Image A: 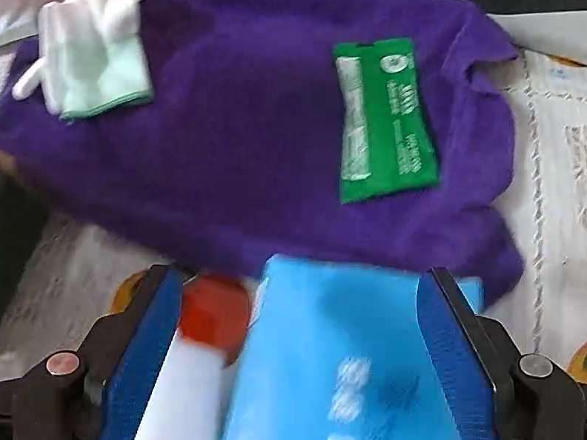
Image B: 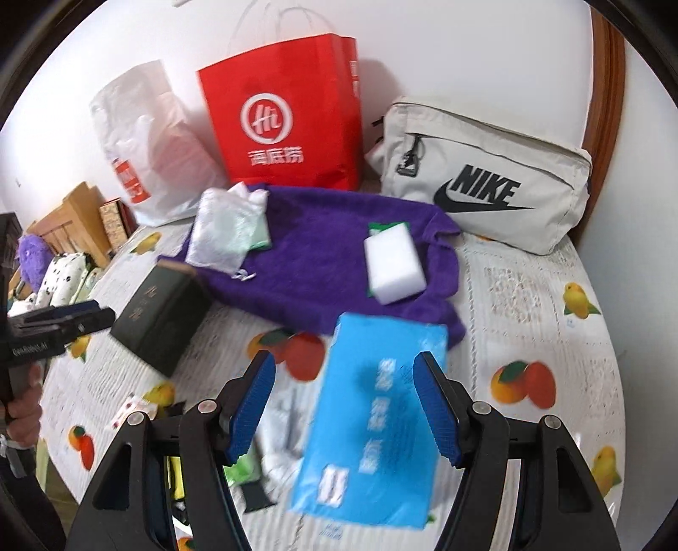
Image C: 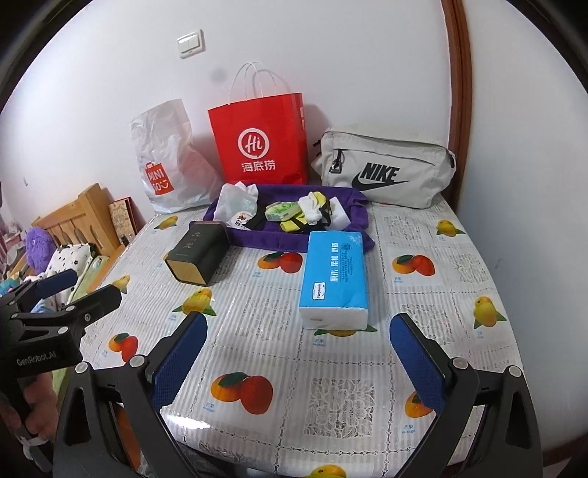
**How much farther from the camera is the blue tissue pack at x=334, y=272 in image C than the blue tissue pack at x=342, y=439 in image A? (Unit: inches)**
6.7

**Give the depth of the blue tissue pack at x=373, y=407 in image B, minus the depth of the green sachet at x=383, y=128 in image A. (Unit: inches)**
-4.6

